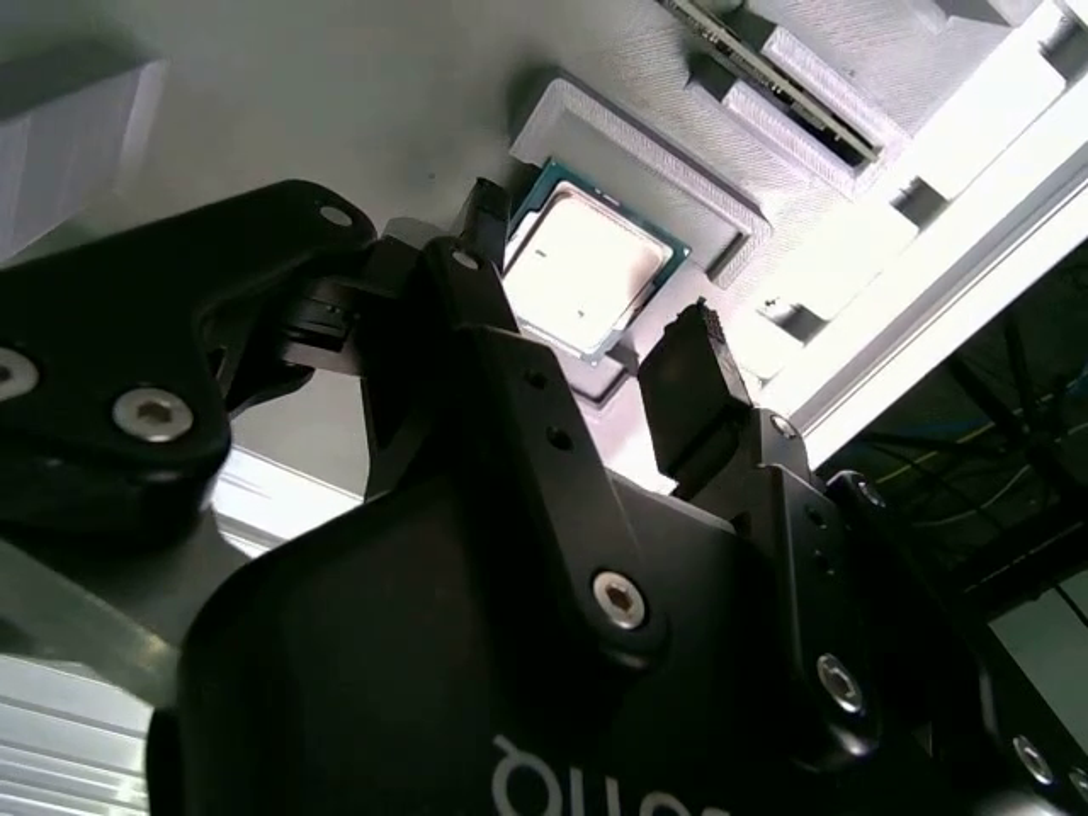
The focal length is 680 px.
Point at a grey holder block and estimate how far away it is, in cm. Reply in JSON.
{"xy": [575, 128], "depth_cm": 13.5}
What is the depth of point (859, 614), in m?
0.09
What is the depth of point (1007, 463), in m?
1.33
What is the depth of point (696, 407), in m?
0.14
